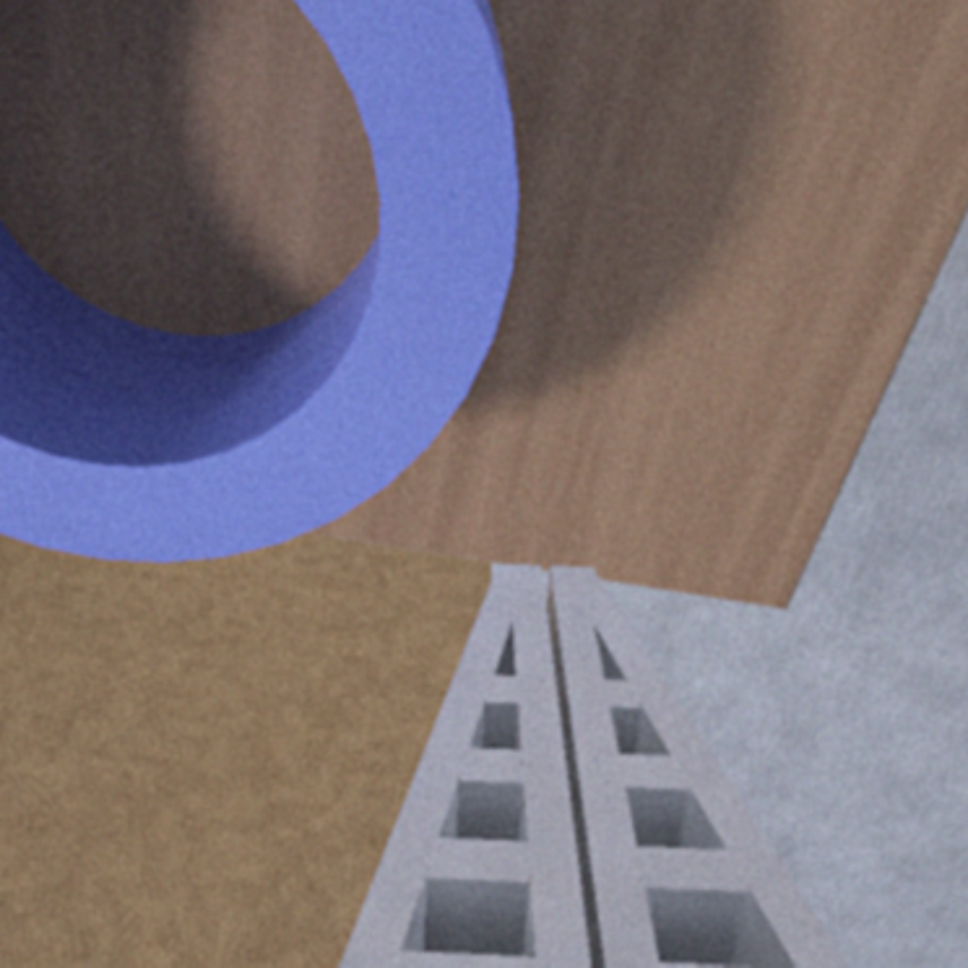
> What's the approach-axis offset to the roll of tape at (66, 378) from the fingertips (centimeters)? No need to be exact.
I'd say 6 cm.
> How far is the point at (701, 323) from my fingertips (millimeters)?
Distance is 95 mm.
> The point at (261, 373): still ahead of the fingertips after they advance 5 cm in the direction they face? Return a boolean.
True
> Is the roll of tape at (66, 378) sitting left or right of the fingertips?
Confirmed: left.
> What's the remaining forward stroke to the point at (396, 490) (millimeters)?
About 90 mm, forward only.
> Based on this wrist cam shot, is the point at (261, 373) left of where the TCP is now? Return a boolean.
True
